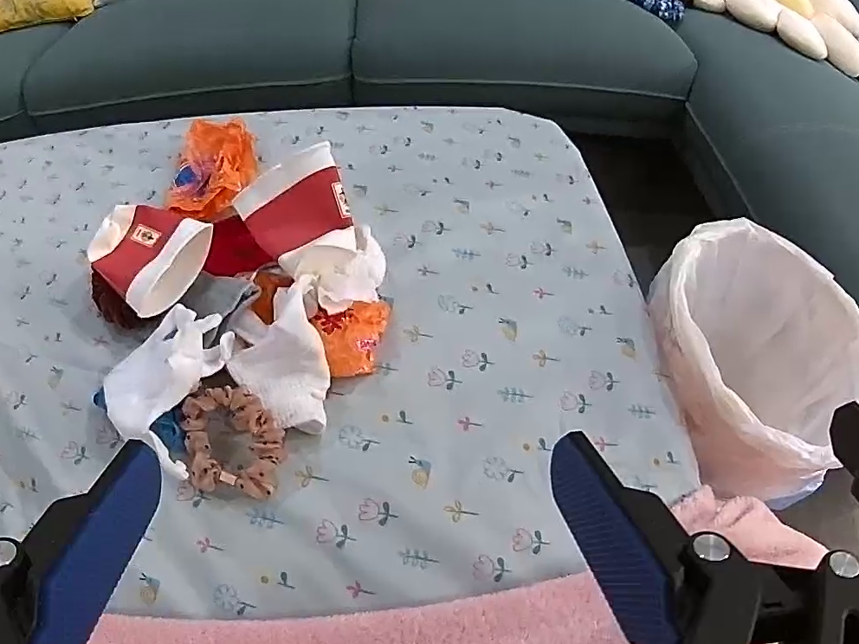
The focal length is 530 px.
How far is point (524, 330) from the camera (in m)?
0.387
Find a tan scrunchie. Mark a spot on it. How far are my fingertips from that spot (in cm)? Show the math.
Where the fingertips would meet: pixel (350, 428), depth ≈ 13.1 cm
Tan scrunchie: pixel (232, 441), depth ≈ 32.4 cm
Ahead = object depth - fingertip depth = 32.4 - 13.1 = 19.3 cm
Right of the fingertips ≈ -7.6 cm
Down from the fingertips ≈ 6.2 cm
Total distance = √(ahead² + right² + down²) = √(19.3² + (-7.6)² + 6.2²) = 21.6 cm
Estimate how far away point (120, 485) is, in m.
0.094
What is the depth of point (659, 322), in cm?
37.7
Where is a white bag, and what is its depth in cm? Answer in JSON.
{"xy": [774, 368], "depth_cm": 44.1}
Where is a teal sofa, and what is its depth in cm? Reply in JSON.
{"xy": [368, 40], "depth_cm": 87.9}
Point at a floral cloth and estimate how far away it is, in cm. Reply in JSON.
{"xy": [481, 281], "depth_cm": 41.9}
